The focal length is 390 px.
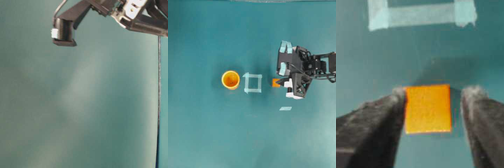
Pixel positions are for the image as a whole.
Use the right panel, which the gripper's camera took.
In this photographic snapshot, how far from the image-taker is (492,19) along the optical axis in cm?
23.9

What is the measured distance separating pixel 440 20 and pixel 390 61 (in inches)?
1.56

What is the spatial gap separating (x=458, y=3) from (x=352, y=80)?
8.0 centimetres

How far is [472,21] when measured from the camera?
24.0 centimetres

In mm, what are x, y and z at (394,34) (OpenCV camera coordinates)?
(-15, -30, 242)

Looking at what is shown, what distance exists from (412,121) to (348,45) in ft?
0.227

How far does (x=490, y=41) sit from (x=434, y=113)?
0.062 meters

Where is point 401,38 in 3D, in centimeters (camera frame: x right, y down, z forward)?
(-1.1, -2.8, 24.2)

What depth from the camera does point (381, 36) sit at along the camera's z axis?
0.797 feet

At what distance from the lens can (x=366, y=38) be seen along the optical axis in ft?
0.798

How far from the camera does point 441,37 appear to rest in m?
0.240

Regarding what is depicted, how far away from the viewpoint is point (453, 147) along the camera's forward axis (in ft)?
0.772

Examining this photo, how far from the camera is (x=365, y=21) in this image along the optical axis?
0.244 meters

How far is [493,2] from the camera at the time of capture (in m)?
0.240
